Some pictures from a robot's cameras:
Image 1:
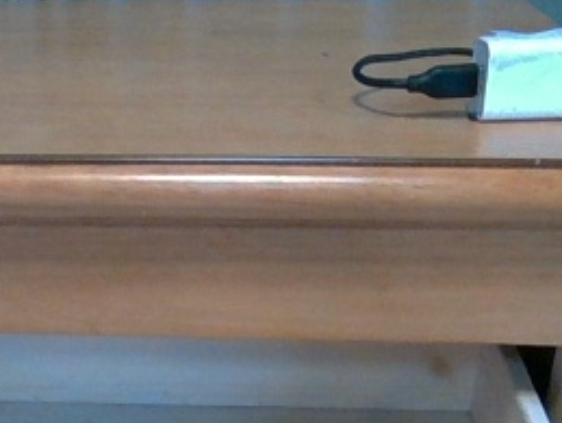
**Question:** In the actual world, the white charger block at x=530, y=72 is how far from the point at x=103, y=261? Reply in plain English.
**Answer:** About 21.0 centimeters apart.

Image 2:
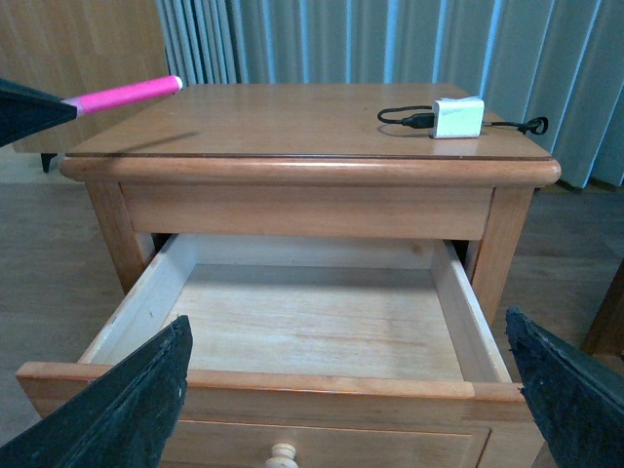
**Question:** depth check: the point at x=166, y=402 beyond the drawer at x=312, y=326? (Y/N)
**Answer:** N

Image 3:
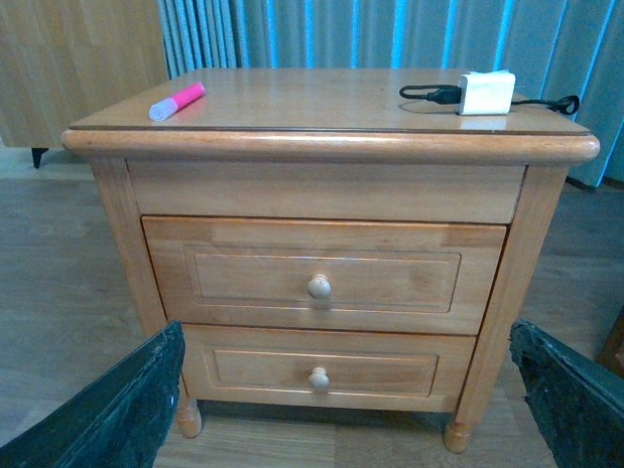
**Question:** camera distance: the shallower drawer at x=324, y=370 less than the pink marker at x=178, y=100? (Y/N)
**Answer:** N

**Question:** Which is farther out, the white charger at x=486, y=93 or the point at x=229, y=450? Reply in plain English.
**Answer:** The point at x=229, y=450, by depth.

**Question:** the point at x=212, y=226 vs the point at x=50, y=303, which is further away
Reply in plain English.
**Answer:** I think the point at x=50, y=303.

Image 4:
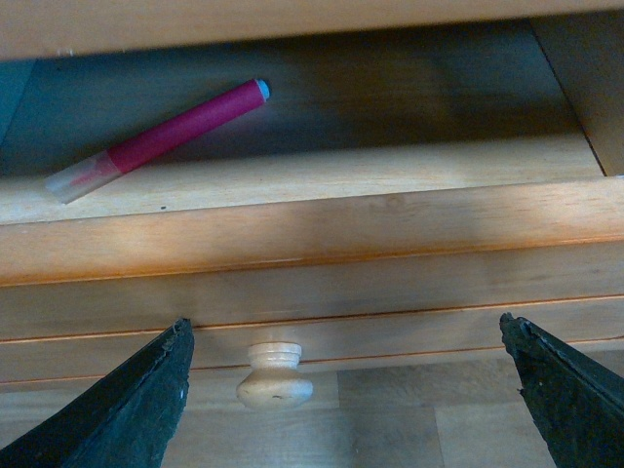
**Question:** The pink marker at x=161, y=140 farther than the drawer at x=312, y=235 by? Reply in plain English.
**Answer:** The pink marker at x=161, y=140 sits 12.8 centimeters further back.

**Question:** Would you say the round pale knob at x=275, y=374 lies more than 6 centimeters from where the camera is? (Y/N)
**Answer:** Y

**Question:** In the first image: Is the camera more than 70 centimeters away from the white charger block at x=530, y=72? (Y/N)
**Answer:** N

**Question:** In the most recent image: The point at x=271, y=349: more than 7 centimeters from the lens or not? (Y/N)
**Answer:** Y

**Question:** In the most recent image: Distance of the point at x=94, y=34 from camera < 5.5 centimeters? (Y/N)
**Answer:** N

